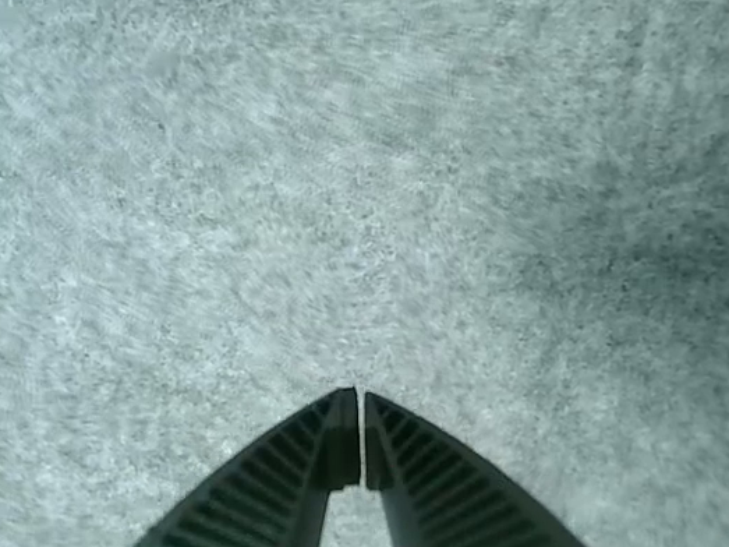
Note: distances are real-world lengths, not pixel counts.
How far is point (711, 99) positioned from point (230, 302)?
0.520 ft

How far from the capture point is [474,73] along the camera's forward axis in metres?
0.186

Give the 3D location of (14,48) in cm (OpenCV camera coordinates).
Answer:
(-12.7, -8.2, 23.8)

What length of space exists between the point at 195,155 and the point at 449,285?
0.097 meters

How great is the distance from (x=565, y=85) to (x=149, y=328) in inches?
6.34

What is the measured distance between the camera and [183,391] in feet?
0.746

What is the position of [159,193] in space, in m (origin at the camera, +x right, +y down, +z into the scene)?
(-0.071, -0.028, 0.224)

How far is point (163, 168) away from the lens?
222mm

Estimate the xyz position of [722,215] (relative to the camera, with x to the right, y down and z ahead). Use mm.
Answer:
(97, -16, 168)

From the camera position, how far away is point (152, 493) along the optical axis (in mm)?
235

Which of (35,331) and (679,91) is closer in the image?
(679,91)

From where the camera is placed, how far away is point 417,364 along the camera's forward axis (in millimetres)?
198

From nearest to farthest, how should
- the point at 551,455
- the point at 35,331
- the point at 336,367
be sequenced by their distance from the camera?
the point at 551,455 → the point at 336,367 → the point at 35,331

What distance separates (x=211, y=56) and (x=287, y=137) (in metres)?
0.038

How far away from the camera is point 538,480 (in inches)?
7.40

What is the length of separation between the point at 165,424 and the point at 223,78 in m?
0.123

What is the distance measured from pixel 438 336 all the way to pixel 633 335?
5.7 cm

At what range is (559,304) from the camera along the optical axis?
0.183 meters

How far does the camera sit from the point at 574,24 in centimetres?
17.7

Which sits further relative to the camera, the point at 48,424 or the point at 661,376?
the point at 48,424

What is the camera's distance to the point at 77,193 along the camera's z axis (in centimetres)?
23.5

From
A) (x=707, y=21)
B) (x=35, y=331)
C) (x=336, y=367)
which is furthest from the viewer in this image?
(x=35, y=331)

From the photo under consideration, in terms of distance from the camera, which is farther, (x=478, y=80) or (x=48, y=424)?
(x=48, y=424)
